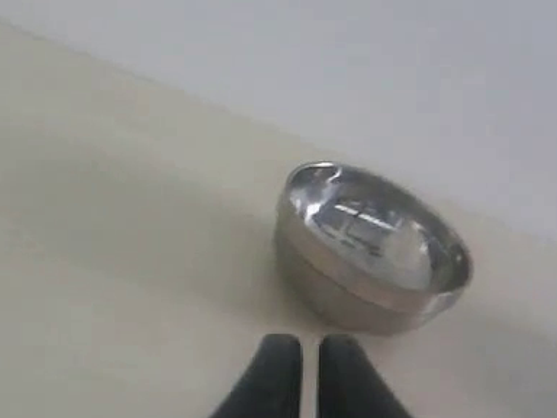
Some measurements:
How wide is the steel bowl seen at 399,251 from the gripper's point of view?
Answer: 12.9 centimeters.
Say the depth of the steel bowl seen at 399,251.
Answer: 50.3 centimeters.
